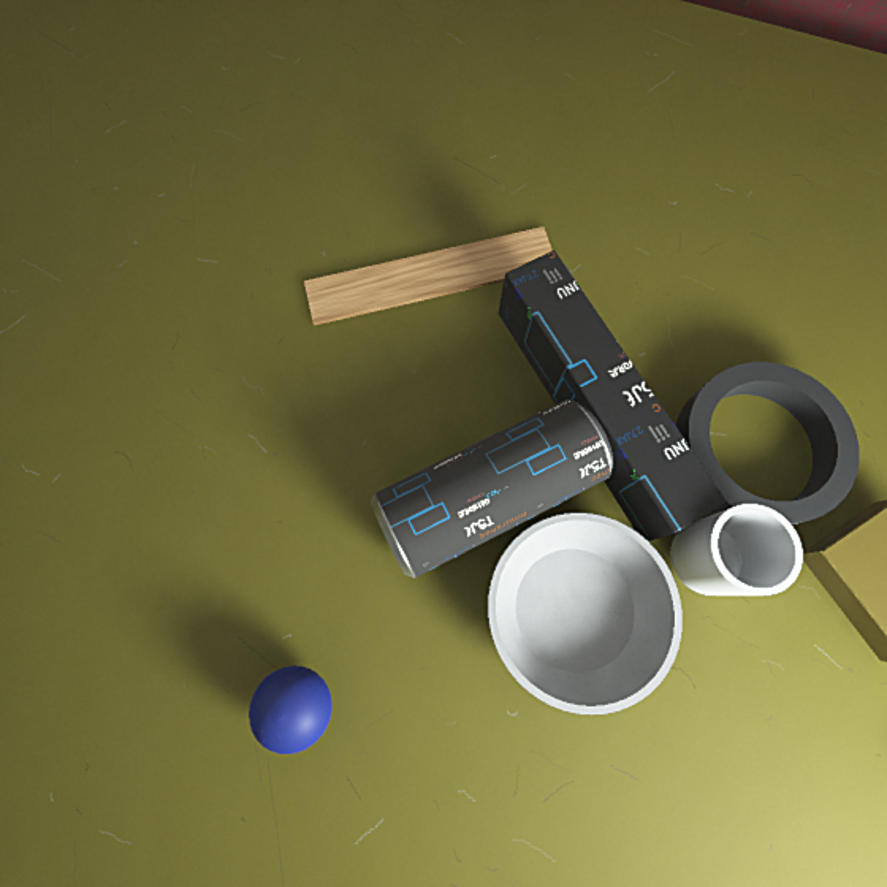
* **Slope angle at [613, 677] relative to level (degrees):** 54
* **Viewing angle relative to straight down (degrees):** 16
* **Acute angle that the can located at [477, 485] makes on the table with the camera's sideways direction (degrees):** 27
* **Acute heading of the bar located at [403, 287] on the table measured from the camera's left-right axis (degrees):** 15
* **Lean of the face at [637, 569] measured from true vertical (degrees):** 33
